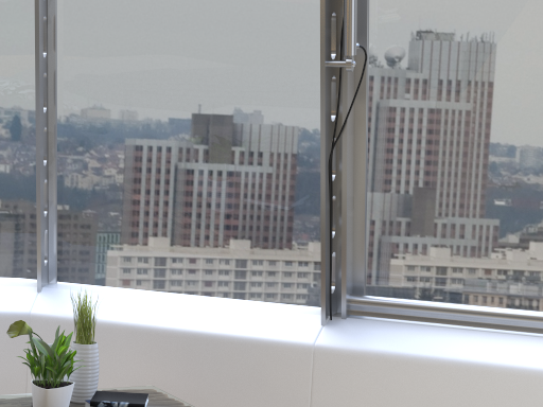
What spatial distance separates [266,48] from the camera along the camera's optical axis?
4695 mm

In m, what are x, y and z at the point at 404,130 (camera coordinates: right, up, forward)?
(0.64, 0.35, 4.63)

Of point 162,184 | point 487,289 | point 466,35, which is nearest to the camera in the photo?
point 466,35

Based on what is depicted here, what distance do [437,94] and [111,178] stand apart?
1.81m

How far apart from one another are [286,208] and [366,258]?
0.48 meters

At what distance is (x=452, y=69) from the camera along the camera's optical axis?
14.7 feet

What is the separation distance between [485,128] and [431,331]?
100cm

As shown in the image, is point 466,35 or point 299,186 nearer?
point 466,35

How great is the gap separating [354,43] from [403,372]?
152cm

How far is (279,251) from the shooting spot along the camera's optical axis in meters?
4.99

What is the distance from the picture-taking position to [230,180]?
4.95 metres

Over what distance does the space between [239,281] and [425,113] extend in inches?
53.4

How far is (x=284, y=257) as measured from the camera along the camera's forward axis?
500 cm

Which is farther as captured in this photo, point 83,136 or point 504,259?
point 83,136

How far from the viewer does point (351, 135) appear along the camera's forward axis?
458 centimetres

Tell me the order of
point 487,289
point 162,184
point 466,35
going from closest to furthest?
point 466,35
point 487,289
point 162,184

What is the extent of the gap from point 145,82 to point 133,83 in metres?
0.07

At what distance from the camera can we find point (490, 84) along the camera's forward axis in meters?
4.46

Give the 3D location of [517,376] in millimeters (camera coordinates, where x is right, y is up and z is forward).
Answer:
(1087, -772, 4257)

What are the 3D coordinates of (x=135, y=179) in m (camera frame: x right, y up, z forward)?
(-0.75, 0.13, 5.10)

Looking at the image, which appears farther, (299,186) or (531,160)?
(299,186)

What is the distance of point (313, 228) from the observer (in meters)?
4.90

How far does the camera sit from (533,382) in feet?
13.9
